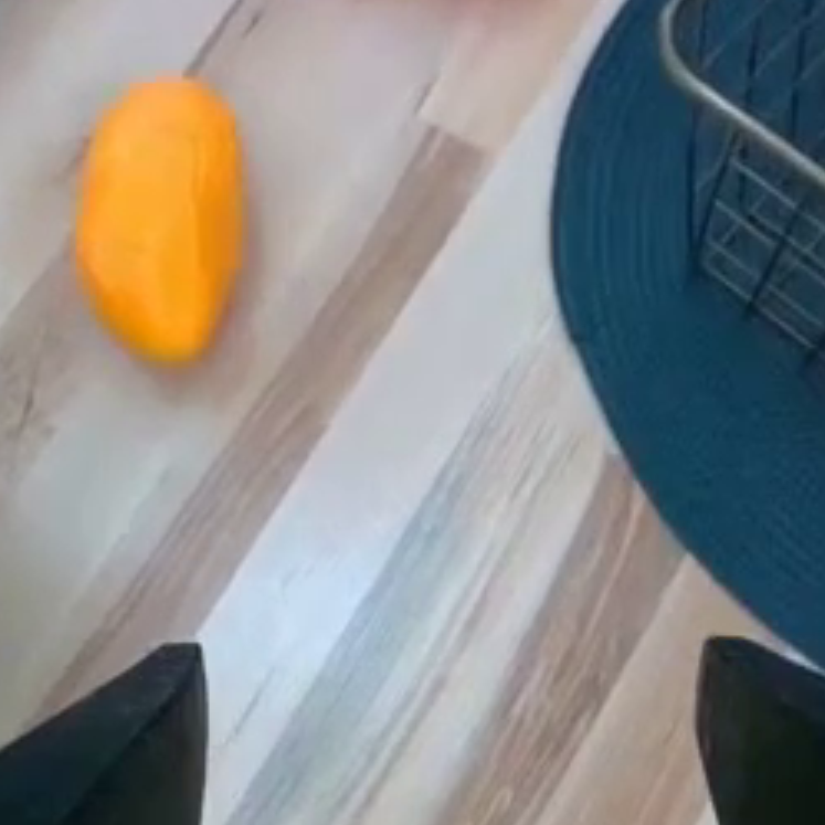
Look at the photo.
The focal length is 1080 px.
Width-wise, the orange pepper seen at (160, 217) comes in at 0.055 m.
